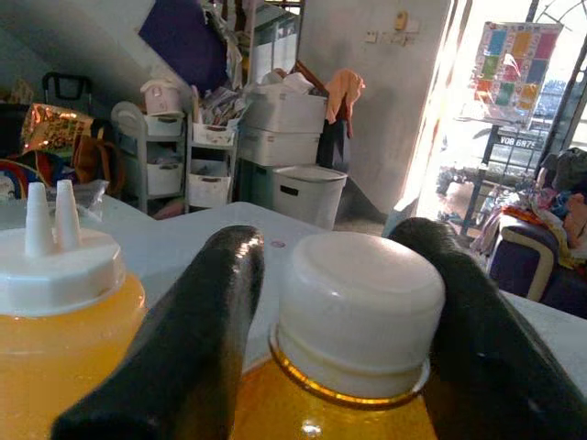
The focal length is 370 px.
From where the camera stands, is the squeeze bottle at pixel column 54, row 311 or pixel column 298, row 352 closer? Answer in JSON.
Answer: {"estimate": "pixel column 298, row 352"}
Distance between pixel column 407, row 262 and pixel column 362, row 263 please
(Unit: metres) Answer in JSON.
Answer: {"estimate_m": 0.009}
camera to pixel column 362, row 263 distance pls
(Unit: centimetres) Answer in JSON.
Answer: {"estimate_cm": 7.2}
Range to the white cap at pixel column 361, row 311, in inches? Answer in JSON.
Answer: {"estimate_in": 2.5}
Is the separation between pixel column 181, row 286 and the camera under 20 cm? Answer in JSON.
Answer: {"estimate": true}
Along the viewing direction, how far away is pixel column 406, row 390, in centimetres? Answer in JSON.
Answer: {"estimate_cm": 6.7}
